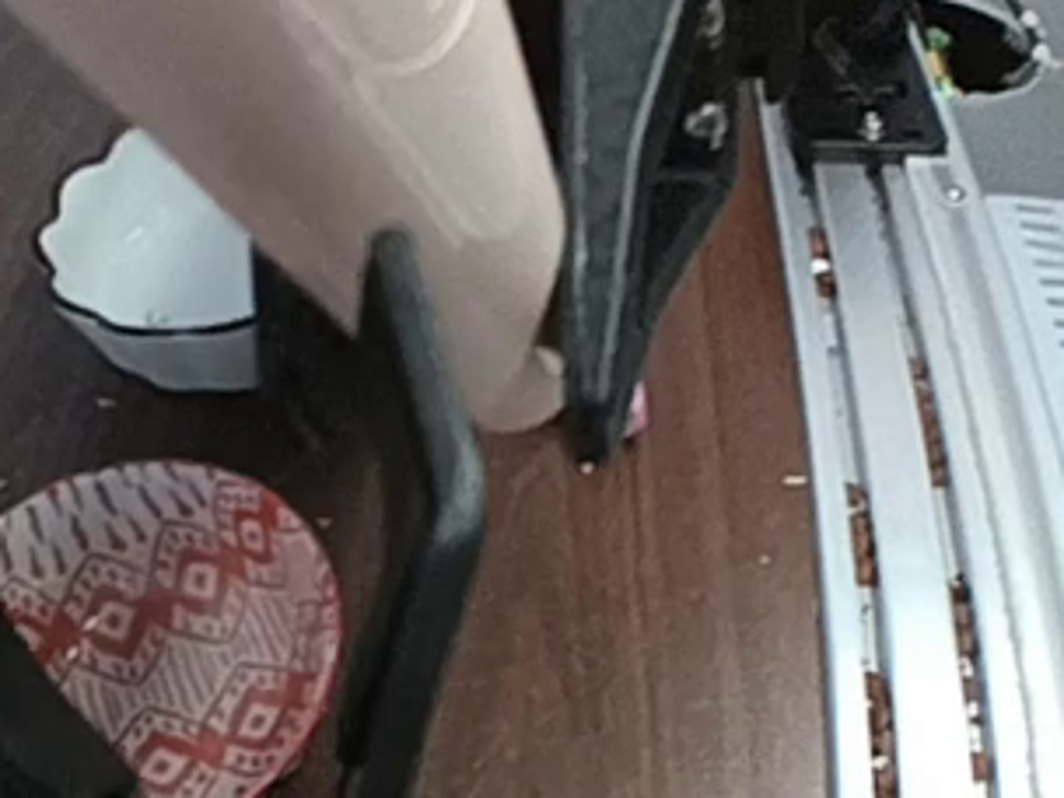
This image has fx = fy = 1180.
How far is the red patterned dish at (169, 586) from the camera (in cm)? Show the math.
Physical span ~ 10.0 cm
Opposite edges: (77, 477), (301, 751)
Span in the image = sqrt((301 - 77)**2 + (751 - 477)**2) = 354 px
Depth = focal length * physical span / span in the image = 1180 * 10.0 / 354 = 33.3 cm
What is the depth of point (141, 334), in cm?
38.5
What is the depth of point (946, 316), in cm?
39.5
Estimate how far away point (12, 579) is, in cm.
32.5
